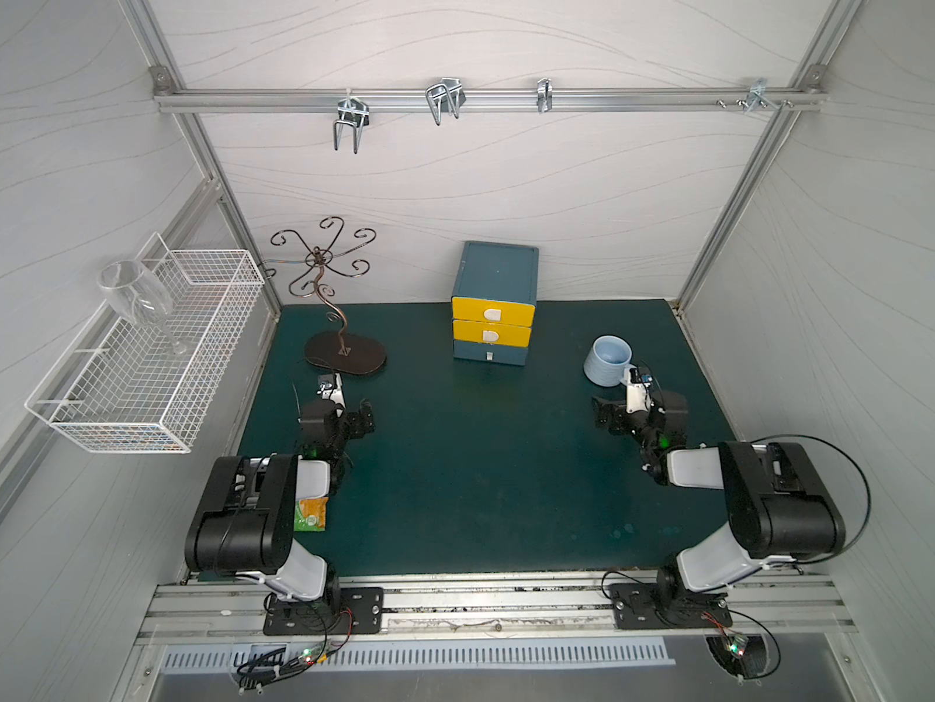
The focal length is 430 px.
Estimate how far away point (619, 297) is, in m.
1.25
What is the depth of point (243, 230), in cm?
103.8
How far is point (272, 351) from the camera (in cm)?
112.1
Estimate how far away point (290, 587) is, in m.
0.56
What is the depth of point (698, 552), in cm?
62.6
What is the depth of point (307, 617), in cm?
68.4
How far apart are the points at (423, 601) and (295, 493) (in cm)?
39.7
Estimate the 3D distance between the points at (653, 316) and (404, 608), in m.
0.98
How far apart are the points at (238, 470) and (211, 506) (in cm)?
4.5
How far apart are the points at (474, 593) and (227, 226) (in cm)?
96.8
